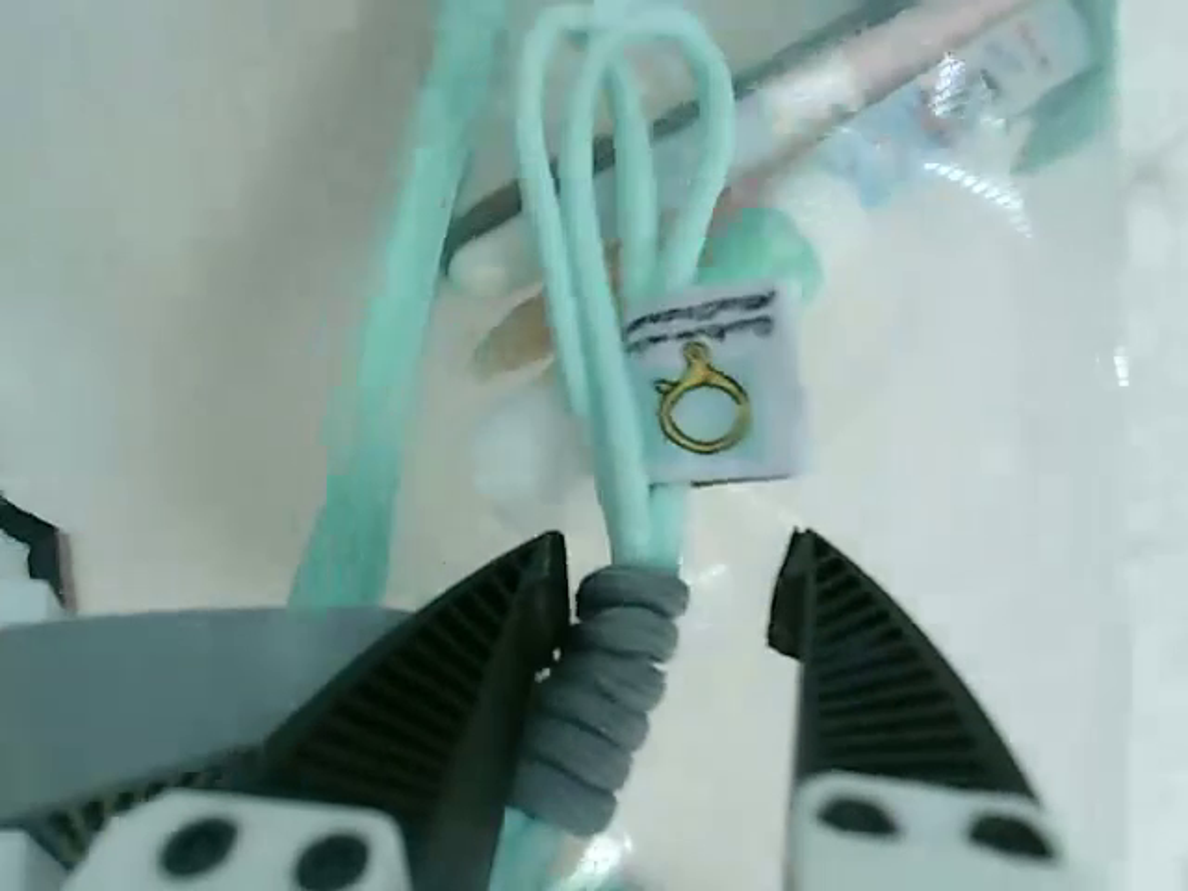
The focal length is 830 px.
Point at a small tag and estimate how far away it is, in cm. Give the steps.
Position in the image: (711, 353)
Edges: (704, 289), (726, 479)
Apparent size = √((726 - 704)² + (479 - 289)²) = 191 px
Actual size ≈ 3.0 cm
Depth = focal length · actual size / apparent size = 830 · 3.0 / 191 = 13.0 cm
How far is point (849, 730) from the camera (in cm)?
9.0
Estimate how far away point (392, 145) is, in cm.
19.7
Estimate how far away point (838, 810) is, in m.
0.078
